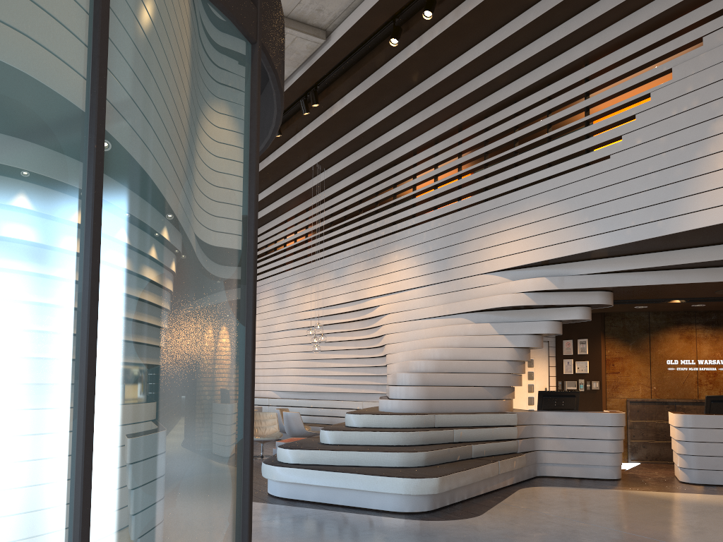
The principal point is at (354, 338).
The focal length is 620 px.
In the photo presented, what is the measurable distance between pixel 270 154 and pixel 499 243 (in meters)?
5.99

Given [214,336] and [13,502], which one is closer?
[13,502]

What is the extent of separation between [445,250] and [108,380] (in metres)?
8.64

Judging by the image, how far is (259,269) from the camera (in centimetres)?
1626

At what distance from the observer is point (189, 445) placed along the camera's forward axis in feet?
5.45

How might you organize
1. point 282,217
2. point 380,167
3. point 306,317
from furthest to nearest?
point 282,217
point 306,317
point 380,167

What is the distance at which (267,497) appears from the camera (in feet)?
23.0

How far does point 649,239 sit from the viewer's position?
6.82 m

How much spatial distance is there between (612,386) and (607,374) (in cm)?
22

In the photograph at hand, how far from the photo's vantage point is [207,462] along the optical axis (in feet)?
5.68

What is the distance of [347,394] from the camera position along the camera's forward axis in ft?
43.9

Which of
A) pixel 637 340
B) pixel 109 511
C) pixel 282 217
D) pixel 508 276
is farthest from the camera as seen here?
pixel 282 217

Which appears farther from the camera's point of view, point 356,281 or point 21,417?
point 356,281

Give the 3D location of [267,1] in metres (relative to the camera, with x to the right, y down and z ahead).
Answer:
(-0.30, -1.19, 2.19)

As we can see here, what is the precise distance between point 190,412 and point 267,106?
184cm

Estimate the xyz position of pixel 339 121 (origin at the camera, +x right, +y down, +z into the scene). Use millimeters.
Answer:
(-258, -3723, 10696)

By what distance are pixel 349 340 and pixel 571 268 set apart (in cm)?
574

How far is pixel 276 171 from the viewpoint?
43.6 ft

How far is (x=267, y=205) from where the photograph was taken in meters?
15.1

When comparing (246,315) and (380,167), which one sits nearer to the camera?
(246,315)

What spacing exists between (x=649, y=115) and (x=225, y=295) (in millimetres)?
6576

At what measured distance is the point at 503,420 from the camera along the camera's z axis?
8.27 metres

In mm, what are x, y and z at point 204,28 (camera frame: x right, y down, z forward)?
(-423, -876, 1759)
